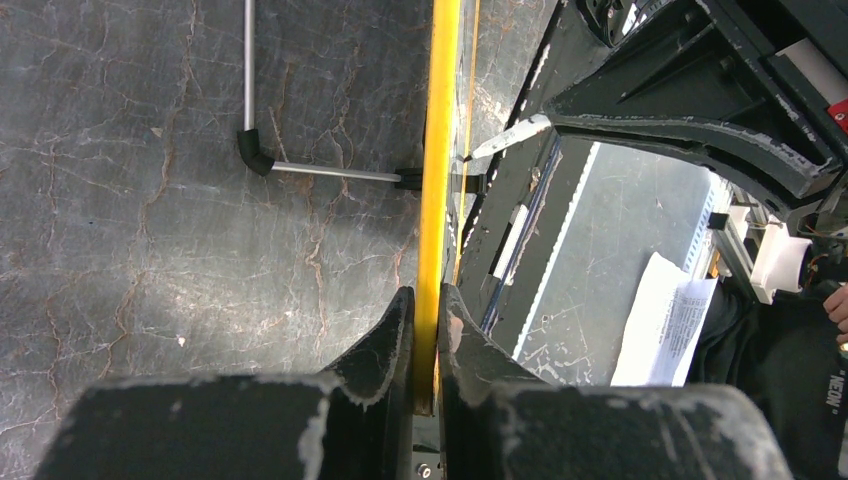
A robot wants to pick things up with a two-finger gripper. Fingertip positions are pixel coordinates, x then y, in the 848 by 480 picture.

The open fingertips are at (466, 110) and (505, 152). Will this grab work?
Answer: Yes

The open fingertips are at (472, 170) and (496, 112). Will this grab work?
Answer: Yes

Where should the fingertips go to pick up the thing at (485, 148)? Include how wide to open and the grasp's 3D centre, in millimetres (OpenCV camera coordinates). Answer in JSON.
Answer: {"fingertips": [[468, 125], [495, 156]], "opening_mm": 30, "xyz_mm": [31, -60, 261]}

